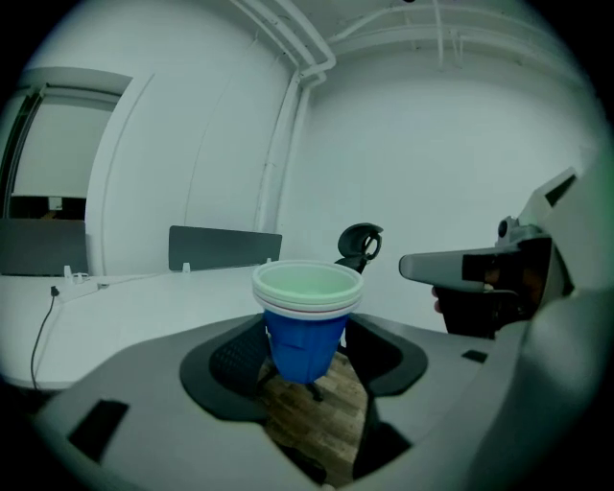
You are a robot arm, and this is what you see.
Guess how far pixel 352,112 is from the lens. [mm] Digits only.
1096

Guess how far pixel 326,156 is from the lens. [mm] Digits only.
1244

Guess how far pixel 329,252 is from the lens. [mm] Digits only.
1221

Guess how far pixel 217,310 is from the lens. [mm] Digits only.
443

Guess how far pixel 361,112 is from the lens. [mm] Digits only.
1049

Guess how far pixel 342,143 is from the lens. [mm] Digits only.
1158

